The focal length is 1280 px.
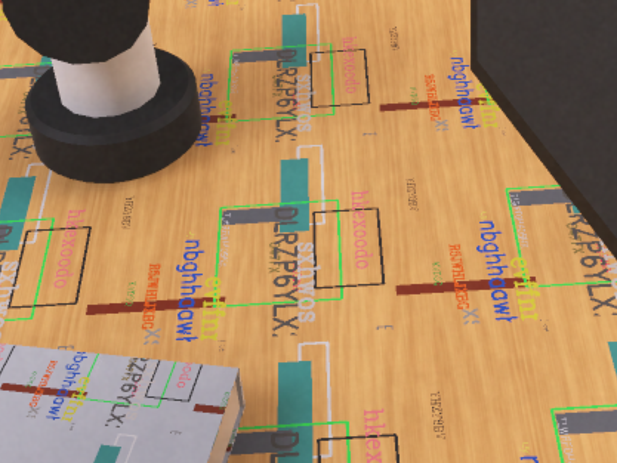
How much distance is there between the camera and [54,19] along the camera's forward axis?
2.224 ft

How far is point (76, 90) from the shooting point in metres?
0.728

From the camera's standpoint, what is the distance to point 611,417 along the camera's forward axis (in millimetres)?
588

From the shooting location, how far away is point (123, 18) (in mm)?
679

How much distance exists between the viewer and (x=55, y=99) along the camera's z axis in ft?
2.469

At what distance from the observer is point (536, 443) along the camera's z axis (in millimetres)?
581

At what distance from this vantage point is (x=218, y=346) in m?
0.641
